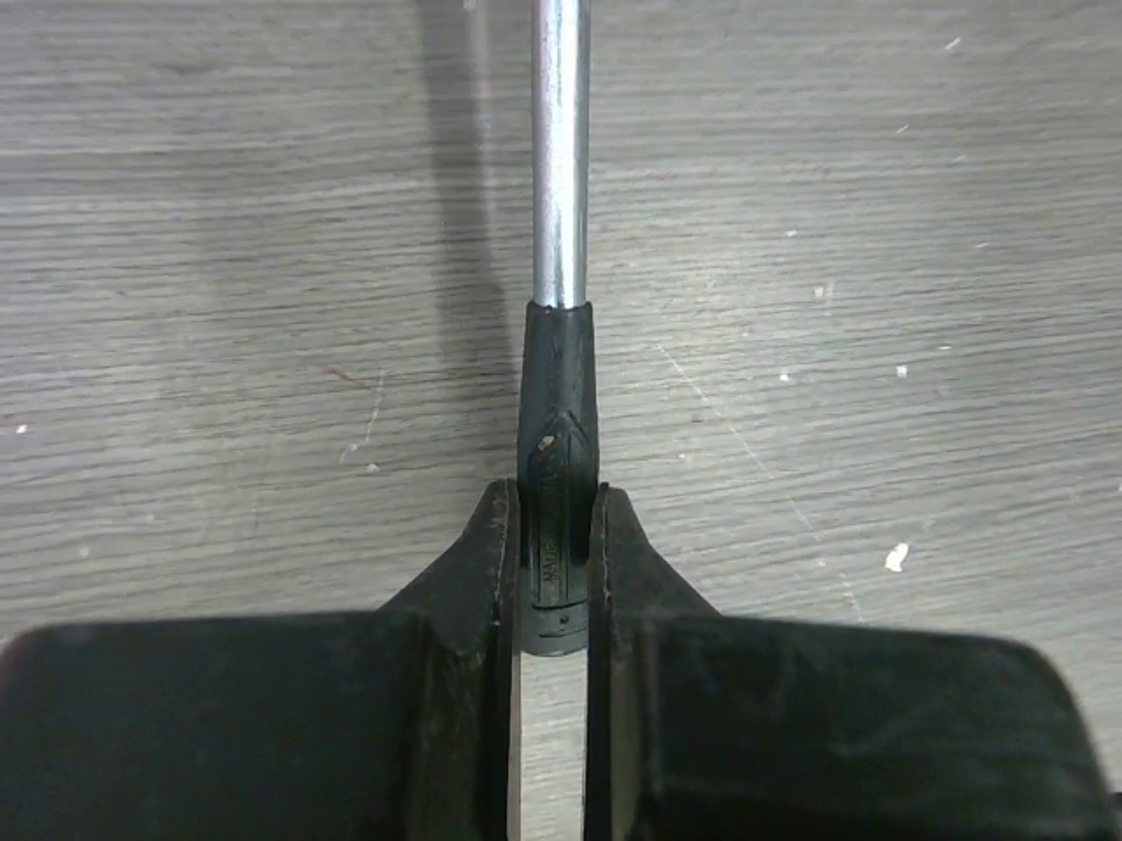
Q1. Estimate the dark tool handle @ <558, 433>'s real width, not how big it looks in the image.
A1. Approximately 1.6 centimetres.

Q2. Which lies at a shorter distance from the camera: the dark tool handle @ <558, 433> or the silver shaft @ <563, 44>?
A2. It's the silver shaft.

